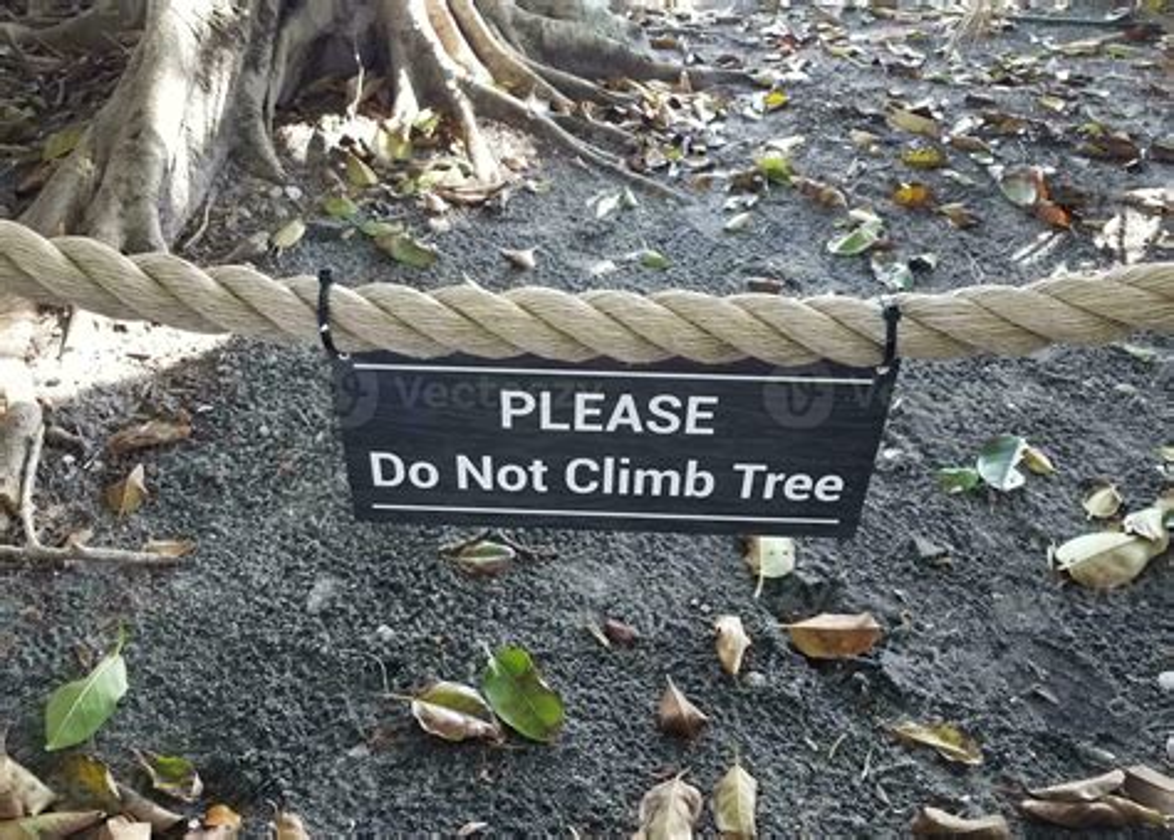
**Work out how far the green leaf at pixel (85, 702) is from the camera's viewpoint. [m]**
1.35

